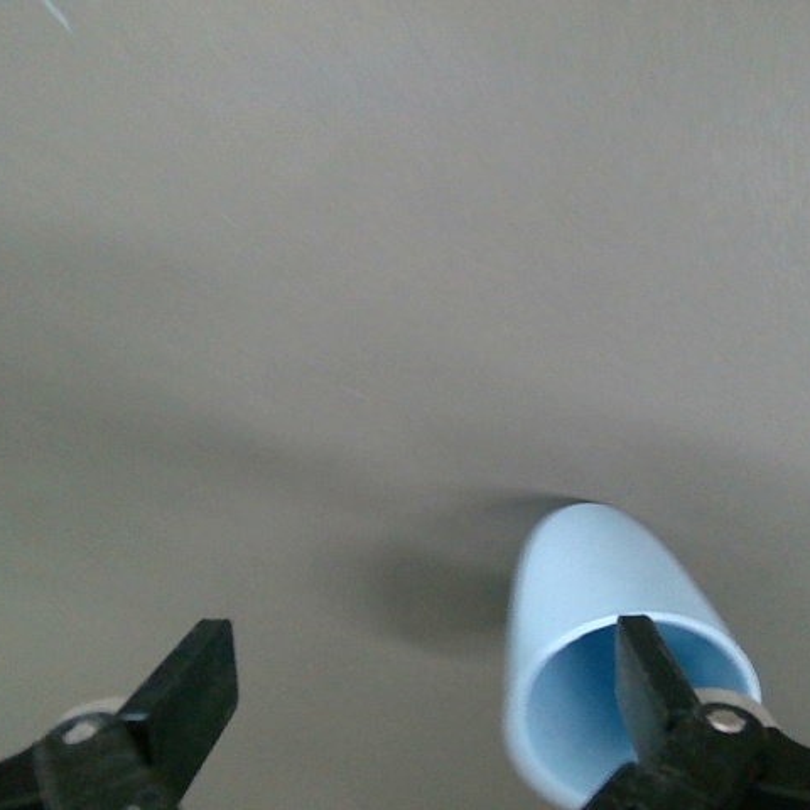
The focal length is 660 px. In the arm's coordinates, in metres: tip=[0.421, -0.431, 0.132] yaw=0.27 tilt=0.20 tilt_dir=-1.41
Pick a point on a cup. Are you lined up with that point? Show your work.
Cup: at (599, 625)
Where the gripper would land: (452, 466)
Error right in the image ≈ 0.048 m
Error up in the image ≈ -0.010 m
Image right, in the arm's axes = (cos(yaw), sin(yaw)) = (cos(0.27), sin(0.27)) = (0.964, 0.267)
Image up, in the arm's axes = (-sin(yaw), cos(yaw)) = (-0.267, 0.964)
Move = error right * image right + error up * image up = 0.048 * (0.964, 0.267) + (-0.010) * (-0.267, 0.964) = (0.049, 0.003) m
Goal = tip + move = (0.421, -0.431) + (0.049, 0.003) = (0.470, -0.428) m
Distance to move = sqrt(0.049^2 + 0.003^2) = 0.049 m
Lined up (within 0.02 m)? 0.049 >= 0.02, so no
